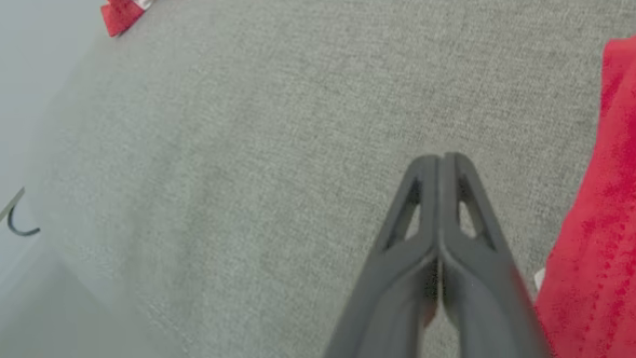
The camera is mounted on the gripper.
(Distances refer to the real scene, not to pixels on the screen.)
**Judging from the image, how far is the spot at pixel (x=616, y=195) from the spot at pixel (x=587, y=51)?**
approximately 78 mm

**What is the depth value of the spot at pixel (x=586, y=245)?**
approximately 107 mm

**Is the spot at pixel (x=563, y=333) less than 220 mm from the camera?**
yep

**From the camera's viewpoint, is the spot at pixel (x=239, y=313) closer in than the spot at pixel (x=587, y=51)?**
nope

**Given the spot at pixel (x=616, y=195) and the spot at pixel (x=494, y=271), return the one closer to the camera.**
the spot at pixel (x=494, y=271)

